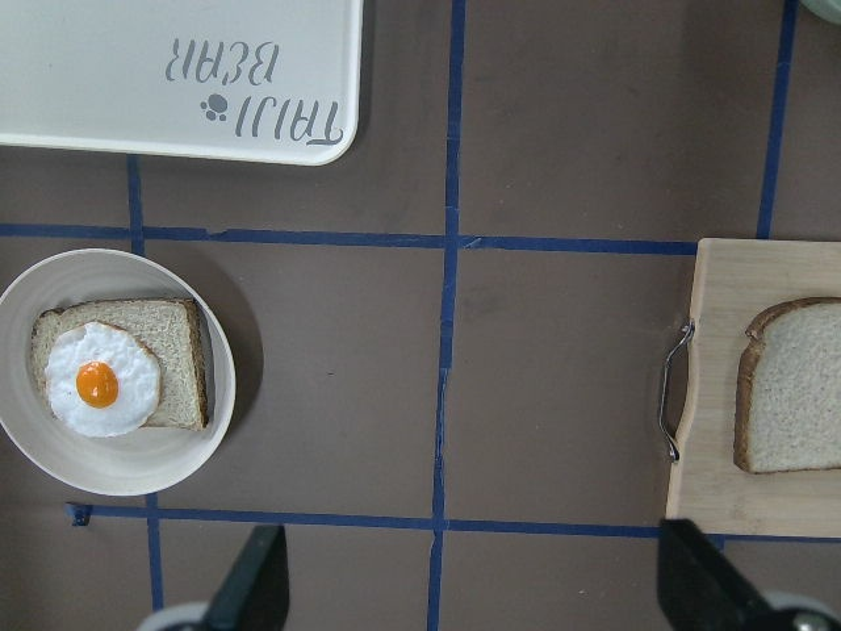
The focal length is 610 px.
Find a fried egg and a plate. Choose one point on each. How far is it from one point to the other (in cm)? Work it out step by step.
Fried egg: at (103, 375), depth ≈ 46.5 cm
Plate: at (145, 460), depth ≈ 50.1 cm
Difference in the image plane ≈ 7.5 cm
Depth difference = 50.1 - 46.5 = 3.6 cm
Straight-line distance = √(difference in the image plane² + depth difference²) = √(7.5² + 3.6²) = 8.3 cm
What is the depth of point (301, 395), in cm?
49.7
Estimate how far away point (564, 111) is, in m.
0.450
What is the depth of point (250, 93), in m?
0.451
